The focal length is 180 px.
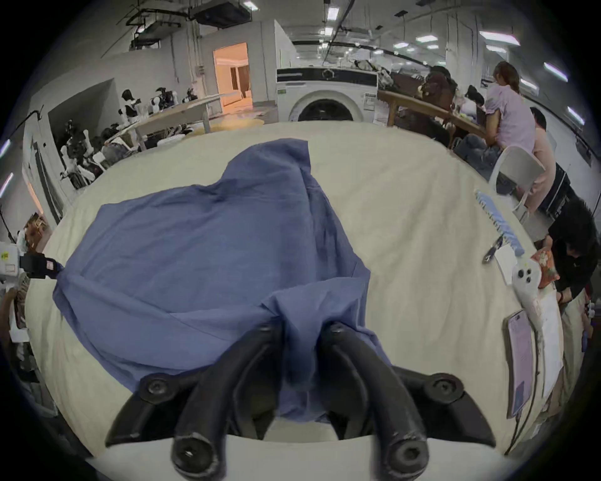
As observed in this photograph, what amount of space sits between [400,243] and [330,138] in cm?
42.0

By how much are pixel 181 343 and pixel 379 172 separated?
0.410 meters

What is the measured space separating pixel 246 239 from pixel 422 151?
2.023 feet

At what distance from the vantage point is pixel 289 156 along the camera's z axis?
10.66 inches

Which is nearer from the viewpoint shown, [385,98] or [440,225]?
[440,225]

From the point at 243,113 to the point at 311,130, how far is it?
4588mm

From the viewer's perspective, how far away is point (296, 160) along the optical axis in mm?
274

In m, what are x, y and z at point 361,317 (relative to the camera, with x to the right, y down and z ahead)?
(0.054, 0.067, 0.142)

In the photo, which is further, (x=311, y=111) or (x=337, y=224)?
(x=311, y=111)

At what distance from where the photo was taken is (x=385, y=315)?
0.151m

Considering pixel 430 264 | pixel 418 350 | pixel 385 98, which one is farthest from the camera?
pixel 385 98

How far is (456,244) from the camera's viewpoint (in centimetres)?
20.2

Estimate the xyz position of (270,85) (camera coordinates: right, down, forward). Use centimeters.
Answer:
(-88.3, -459.6, 393.6)

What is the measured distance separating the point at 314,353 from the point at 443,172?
53.0cm

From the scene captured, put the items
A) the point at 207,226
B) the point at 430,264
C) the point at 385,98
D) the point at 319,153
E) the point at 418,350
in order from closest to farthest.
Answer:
the point at 418,350, the point at 430,264, the point at 207,226, the point at 319,153, the point at 385,98

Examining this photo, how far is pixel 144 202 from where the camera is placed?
0.275 meters

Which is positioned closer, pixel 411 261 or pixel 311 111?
pixel 411 261

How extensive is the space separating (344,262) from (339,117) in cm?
107.4

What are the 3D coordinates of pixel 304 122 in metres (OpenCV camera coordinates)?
(0.016, -0.506, 0.660)

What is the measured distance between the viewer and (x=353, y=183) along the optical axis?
29.4 centimetres

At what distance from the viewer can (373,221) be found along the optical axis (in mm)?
231

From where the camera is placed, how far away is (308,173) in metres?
0.267

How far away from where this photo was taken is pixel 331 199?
264 millimetres
